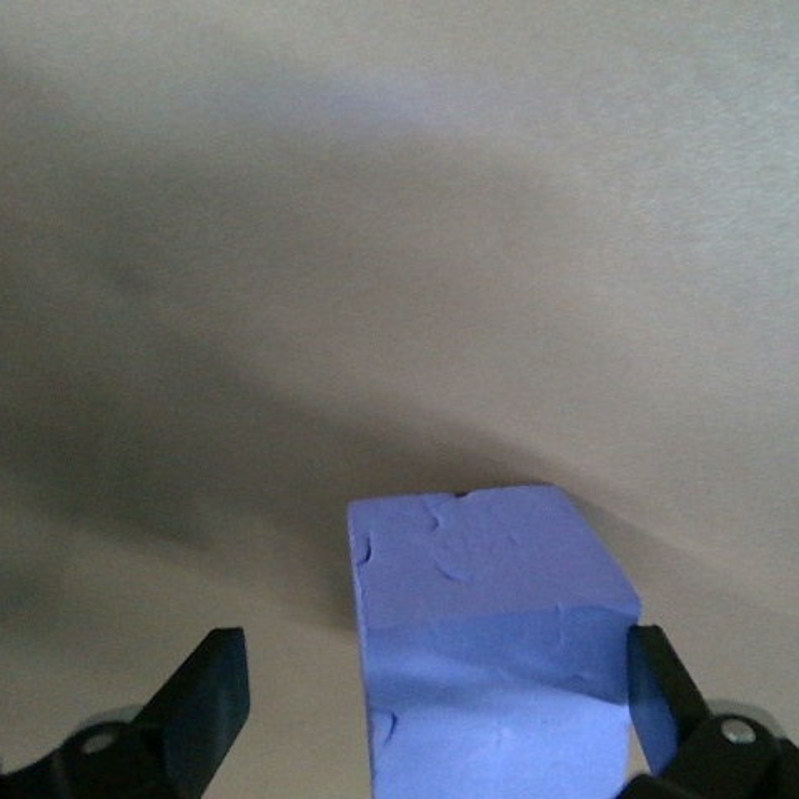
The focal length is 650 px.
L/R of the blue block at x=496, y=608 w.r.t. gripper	Right
